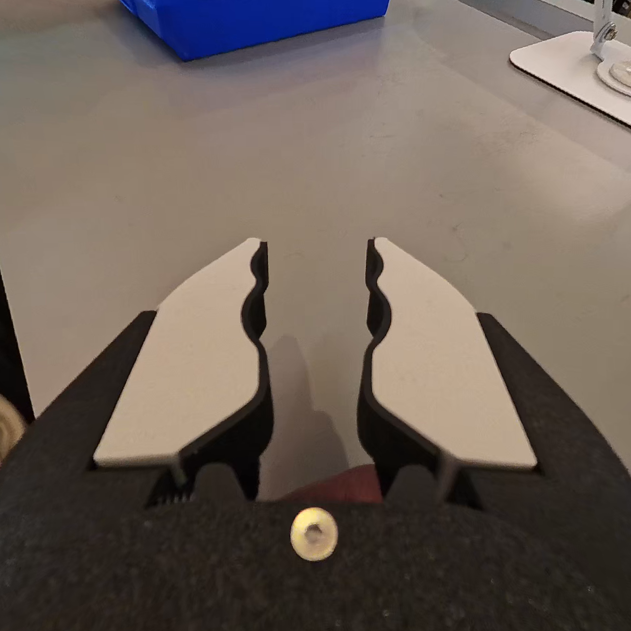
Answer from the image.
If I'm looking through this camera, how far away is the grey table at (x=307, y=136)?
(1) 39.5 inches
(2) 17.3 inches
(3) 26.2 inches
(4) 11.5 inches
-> 4
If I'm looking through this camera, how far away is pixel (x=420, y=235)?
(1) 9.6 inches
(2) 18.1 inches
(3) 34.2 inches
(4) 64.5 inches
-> 1
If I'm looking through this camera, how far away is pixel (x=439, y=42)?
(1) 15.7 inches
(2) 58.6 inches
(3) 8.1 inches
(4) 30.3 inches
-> 1
